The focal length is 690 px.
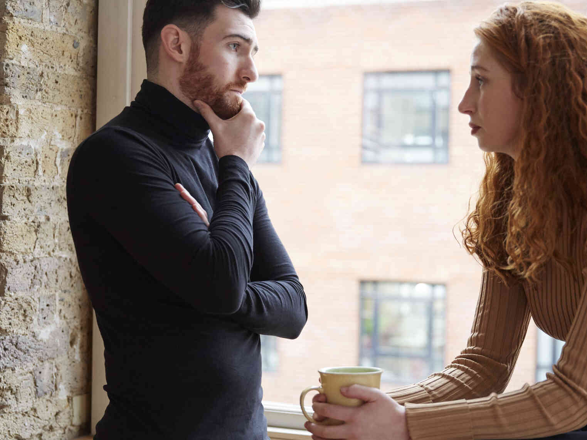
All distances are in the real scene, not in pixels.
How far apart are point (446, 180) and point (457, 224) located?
763 cm

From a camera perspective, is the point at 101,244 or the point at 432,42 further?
the point at 432,42

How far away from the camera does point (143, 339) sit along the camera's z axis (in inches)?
52.3

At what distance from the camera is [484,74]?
1.24 metres

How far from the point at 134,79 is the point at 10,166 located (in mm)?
450

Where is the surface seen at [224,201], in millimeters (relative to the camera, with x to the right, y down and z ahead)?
(-129, -35, 1313)

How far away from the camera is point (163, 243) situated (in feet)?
3.99

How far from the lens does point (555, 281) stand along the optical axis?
1.24 meters

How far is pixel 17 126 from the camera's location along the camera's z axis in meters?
1.84

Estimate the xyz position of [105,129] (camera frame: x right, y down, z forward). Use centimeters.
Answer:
(-36, -18, 136)

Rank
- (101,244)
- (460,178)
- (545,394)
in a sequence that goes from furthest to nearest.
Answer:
(460,178) → (101,244) → (545,394)

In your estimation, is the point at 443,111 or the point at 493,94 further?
the point at 443,111

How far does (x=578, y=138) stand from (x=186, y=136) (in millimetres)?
781

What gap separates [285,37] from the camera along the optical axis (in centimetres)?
938

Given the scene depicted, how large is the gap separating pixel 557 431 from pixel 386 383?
814cm

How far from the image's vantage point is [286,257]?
1560mm

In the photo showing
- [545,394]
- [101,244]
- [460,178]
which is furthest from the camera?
[460,178]

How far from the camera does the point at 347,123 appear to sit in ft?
30.7

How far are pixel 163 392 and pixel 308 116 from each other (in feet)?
27.6

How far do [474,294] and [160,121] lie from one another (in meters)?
7.76

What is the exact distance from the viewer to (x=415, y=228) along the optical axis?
30.1 feet

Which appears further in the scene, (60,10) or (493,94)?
(60,10)

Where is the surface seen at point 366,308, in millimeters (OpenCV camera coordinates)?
(975, 1186, 9275)
